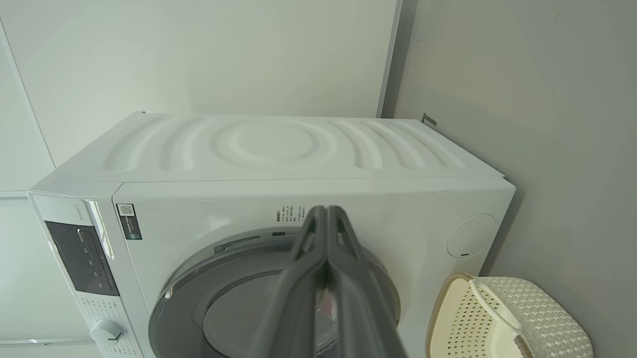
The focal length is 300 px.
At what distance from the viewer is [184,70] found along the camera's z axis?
0.872m

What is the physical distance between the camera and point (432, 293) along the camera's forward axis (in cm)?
57.6

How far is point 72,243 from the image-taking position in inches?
16.92

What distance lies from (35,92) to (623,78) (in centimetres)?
127.5

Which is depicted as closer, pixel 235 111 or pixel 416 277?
pixel 416 277

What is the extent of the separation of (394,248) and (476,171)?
0.221 m

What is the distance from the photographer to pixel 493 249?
602 millimetres

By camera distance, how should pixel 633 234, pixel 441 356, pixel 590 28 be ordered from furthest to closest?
pixel 441 356, pixel 590 28, pixel 633 234

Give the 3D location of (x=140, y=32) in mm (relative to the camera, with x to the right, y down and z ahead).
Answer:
(-472, -389, 815)

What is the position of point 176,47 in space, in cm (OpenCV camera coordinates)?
(-39.1, -36.2, 84.7)

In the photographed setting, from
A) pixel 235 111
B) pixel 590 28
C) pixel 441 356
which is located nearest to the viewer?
pixel 590 28

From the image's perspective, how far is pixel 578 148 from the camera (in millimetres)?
465

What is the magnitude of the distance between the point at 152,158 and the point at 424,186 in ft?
1.555

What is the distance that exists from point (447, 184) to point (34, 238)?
1.403 m

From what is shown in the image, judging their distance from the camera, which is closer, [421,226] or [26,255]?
[421,226]

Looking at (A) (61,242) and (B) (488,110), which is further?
(B) (488,110)

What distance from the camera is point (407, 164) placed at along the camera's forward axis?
0.576 m

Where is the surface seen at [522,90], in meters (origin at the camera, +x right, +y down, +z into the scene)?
(0.394, -0.171, 0.589)

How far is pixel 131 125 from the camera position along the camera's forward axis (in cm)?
66.5

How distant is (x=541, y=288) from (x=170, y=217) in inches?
24.27

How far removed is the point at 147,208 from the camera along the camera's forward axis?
0.423 metres

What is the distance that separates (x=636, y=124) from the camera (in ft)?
1.274

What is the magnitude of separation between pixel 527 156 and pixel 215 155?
58.2 centimetres
